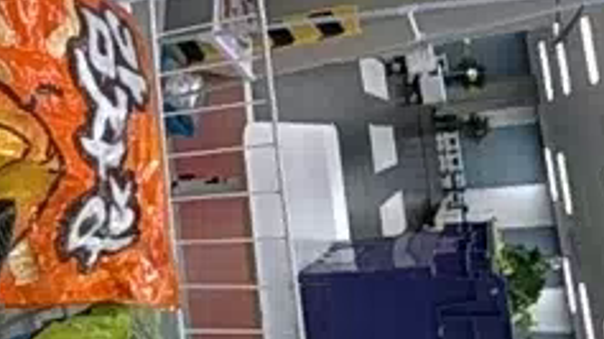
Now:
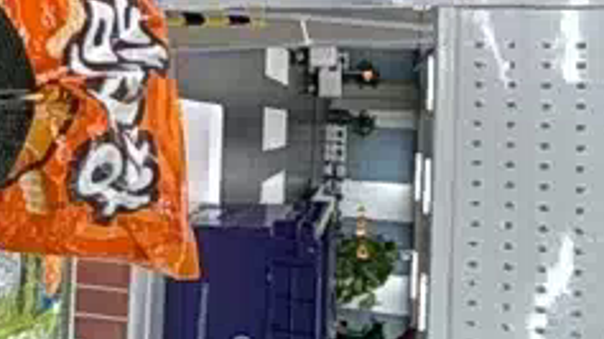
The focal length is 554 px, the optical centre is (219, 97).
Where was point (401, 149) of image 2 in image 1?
[524, 147]
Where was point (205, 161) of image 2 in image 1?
[326, 193]
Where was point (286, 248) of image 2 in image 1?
[460, 291]
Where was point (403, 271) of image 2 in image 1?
[557, 282]
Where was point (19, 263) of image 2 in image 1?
out of view
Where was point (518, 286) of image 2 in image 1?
out of view
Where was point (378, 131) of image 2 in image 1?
[494, 132]
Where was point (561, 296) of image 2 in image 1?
out of view
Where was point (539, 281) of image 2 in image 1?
out of view
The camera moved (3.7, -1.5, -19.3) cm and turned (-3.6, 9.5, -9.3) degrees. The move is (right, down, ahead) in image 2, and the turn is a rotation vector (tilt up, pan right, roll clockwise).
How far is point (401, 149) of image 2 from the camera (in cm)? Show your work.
In image 1: (524, 147)
Lens distortion: small
With the camera's turn undone = (524, 147) rotated by (3.6, -9.5, 9.3) degrees = (404, 148)
Shift in x = 404 - 401 = 3 px, too small to triangulate
Estimated depth ≈ 893.2 cm
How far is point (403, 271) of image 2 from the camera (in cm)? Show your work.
In image 1: (557, 282)
Lens distortion: small
With the camera's turn undone = (557, 282) rotated by (3.6, -9.5, 9.3) degrees = (409, 272)
Shift in x = 409 - 403 = 6 px, too small to triangulate
Estimated depth ≈ 902.9 cm
